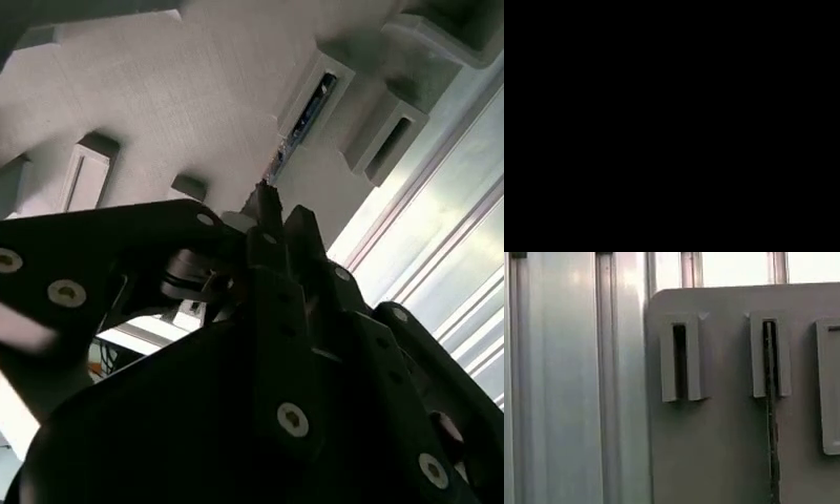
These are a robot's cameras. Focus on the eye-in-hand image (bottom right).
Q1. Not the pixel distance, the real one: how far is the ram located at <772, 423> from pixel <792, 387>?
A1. Roughly 2.7 centimeters.

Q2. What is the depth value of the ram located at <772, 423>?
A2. The camera is 19.2 centimeters from the ram located at <772, 423>.

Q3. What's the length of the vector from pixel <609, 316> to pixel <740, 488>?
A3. roughly 9.7 centimeters

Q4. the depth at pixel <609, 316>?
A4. 23.1 centimeters.

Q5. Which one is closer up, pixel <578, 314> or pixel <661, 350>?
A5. Pixel <661, 350> is nearer the lens.

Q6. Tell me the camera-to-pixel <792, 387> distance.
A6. Approximately 21.1 centimeters.

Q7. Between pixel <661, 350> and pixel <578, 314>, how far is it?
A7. That's roughly 5.4 centimeters.

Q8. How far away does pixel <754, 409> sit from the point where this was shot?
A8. I'd estimate 21.5 centimeters.

